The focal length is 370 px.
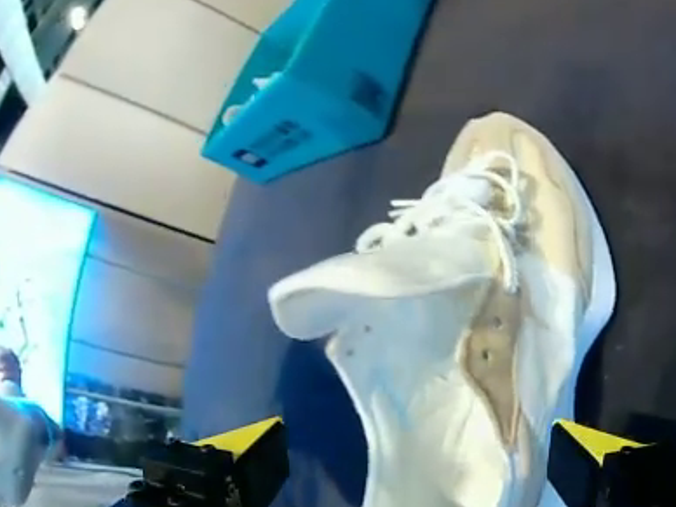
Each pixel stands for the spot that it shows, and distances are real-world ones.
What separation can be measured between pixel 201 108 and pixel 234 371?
1.903 meters

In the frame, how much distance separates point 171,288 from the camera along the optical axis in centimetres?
183.5

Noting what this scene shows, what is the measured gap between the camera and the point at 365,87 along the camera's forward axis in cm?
39.2

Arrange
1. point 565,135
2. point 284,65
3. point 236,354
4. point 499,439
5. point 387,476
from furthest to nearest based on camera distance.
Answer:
point 284,65
point 236,354
point 565,135
point 387,476
point 499,439

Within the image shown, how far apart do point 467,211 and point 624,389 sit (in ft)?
0.440

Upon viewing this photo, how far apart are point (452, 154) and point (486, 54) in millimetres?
193

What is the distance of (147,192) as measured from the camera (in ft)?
5.723

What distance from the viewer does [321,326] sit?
0.151 m

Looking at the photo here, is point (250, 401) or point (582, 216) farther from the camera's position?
point (250, 401)

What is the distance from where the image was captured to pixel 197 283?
1.914m

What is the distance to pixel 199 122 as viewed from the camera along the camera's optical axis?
200.1cm

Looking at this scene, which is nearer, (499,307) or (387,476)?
(499,307)

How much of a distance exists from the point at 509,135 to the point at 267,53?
656 millimetres

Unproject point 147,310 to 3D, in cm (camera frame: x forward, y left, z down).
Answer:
(177.4, 104.2, 27.1)

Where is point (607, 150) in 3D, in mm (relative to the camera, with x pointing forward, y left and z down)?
(194, -177, -77)

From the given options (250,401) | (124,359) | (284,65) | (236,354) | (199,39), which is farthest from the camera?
(199,39)

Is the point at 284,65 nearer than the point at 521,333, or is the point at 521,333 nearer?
the point at 521,333

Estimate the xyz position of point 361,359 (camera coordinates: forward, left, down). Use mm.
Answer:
(168, -10, 50)

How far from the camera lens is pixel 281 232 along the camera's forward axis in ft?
1.830

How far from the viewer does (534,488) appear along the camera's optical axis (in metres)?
0.110

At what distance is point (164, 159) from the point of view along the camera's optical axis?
6.039ft

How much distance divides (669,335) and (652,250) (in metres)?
0.053
